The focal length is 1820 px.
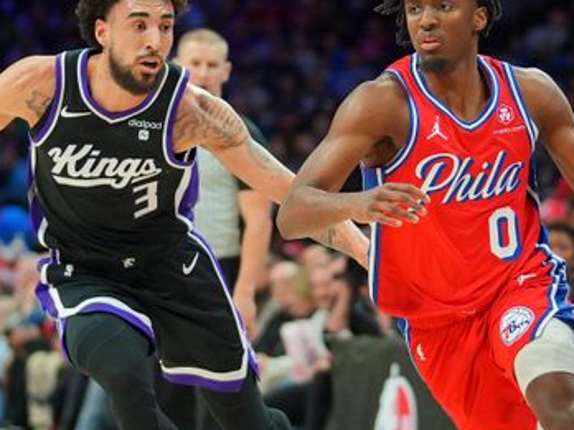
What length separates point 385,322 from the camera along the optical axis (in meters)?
10.2

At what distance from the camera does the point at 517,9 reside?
2122 cm

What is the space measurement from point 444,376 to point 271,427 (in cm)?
85

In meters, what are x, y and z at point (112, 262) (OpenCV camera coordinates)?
(-0.54, 0.15, 5.69)

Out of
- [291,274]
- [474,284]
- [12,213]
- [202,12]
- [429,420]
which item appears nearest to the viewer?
[474,284]

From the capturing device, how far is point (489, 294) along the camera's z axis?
5.09m

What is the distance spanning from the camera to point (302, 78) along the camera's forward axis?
2049 cm

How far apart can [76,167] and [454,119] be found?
3.93ft

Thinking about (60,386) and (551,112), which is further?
(60,386)

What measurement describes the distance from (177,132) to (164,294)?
51 cm

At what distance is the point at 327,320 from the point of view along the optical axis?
34.3 ft

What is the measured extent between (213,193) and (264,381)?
3.53 metres

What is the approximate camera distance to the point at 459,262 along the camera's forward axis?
511 centimetres

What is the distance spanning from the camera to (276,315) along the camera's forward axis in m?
11.3

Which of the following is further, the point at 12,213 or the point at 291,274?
the point at 12,213

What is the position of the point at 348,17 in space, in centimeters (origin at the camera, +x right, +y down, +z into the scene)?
(75, -238, 2200)

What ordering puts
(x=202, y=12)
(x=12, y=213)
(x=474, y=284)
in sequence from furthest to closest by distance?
(x=202, y=12) → (x=12, y=213) → (x=474, y=284)

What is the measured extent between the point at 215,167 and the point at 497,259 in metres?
2.61

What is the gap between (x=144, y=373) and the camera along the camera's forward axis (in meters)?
5.34

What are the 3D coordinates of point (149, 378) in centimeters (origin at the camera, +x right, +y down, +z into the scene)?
(-41, 48, 539)

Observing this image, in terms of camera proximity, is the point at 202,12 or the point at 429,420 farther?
the point at 202,12

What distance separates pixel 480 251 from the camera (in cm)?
512

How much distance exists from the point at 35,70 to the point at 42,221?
497mm
